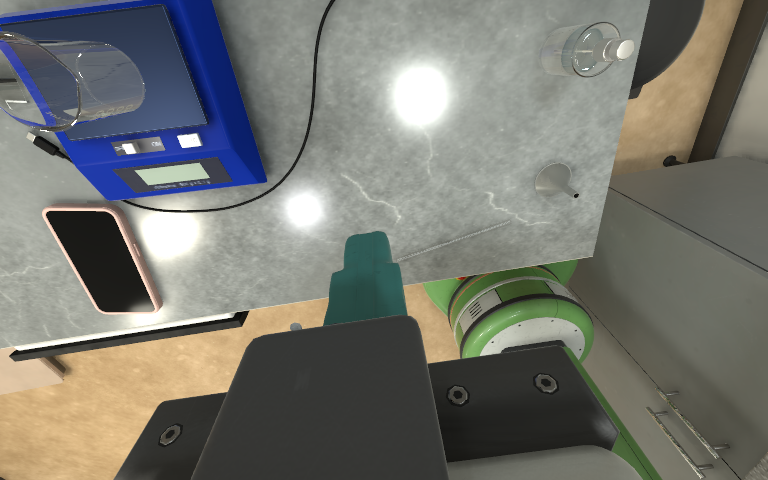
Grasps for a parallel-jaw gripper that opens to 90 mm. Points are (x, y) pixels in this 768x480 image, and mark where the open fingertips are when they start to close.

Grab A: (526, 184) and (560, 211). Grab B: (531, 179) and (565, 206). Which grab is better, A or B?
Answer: B

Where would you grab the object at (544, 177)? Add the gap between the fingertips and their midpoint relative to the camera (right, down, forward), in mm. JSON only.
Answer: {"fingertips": [[555, 161], [561, 206]], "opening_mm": 57, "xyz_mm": [193, -61, 344]}

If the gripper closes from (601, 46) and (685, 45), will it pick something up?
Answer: No

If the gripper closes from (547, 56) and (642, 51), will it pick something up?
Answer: Yes

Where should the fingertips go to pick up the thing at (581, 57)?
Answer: [[584, 89], [606, 8]]

